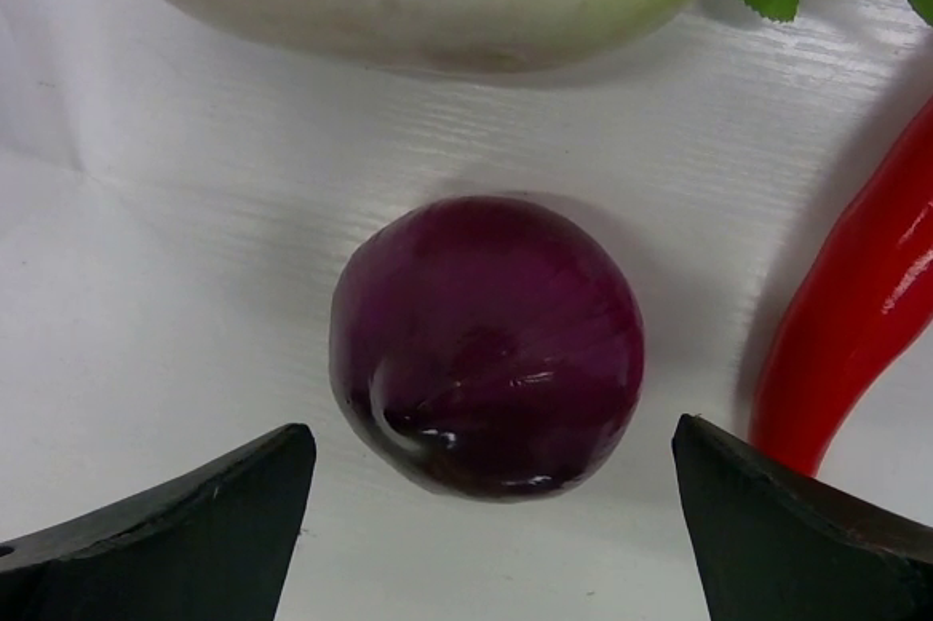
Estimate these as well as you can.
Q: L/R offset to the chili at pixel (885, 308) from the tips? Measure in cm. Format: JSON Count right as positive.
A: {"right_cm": 9.0}
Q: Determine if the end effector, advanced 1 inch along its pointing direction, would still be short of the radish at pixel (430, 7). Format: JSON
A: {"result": true}
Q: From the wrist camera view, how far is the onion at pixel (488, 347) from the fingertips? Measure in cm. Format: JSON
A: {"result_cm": 3.0}
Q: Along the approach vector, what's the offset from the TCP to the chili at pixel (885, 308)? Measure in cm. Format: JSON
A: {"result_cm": 1.8}
